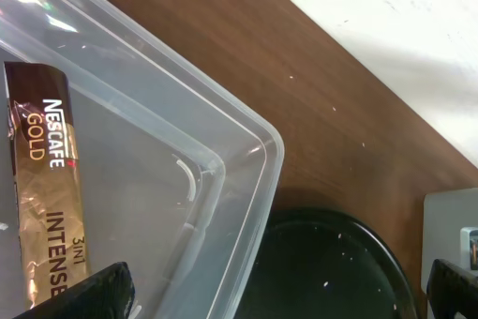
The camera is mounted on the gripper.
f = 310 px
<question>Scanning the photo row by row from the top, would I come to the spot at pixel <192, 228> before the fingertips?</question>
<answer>yes</answer>
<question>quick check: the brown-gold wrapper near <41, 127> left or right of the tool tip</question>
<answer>left</answer>
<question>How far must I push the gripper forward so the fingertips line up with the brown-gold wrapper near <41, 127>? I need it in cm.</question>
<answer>12.3</answer>
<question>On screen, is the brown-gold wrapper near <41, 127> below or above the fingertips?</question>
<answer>above</answer>
